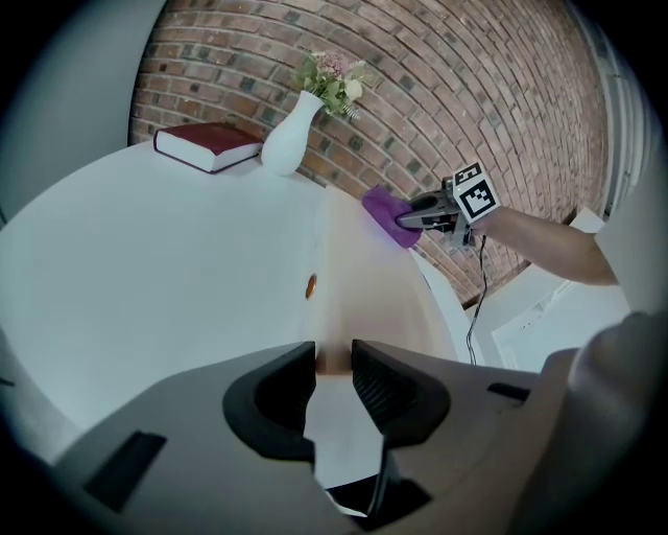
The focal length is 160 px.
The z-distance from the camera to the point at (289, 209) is 11.8 inches.
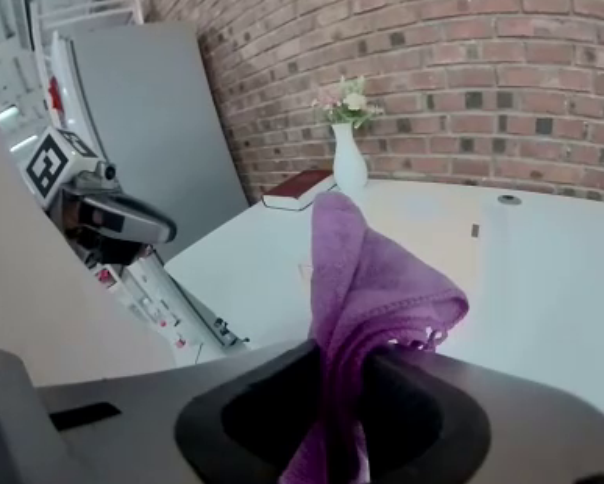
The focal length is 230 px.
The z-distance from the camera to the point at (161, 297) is 50.6 inches.
